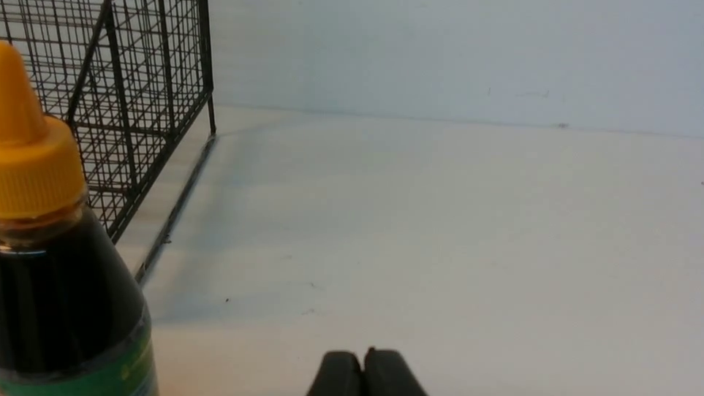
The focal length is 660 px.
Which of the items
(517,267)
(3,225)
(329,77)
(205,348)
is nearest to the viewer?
(3,225)

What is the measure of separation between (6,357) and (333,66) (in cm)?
38.1

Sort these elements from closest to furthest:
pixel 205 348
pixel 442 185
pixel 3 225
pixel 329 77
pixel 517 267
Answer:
pixel 3 225, pixel 205 348, pixel 517 267, pixel 442 185, pixel 329 77

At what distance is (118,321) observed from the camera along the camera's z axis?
0.703 ft

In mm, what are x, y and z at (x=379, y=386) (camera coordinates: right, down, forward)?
(4, 28, 98)

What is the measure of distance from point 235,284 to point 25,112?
20.9cm

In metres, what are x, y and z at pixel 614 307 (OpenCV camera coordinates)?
(0.146, 0.062, 0.372)

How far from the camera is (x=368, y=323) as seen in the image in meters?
0.355

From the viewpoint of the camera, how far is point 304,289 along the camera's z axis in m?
0.376

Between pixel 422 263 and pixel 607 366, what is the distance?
117 millimetres

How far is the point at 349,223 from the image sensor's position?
42.9cm

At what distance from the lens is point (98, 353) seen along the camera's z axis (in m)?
0.209

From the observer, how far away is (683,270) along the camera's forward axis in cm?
40.2

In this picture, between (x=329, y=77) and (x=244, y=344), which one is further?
(x=329, y=77)

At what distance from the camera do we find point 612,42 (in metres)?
0.510

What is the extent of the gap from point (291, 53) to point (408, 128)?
4.36 inches

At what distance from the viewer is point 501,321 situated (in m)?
0.360

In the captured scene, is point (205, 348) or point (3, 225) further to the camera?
point (205, 348)

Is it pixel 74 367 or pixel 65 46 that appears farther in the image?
pixel 65 46

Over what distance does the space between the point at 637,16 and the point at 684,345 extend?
0.853 ft

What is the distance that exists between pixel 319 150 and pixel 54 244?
0.322 meters

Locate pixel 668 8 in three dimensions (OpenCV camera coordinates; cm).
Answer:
(22.9, -13.7, 49.3)

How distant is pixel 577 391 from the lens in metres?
0.322
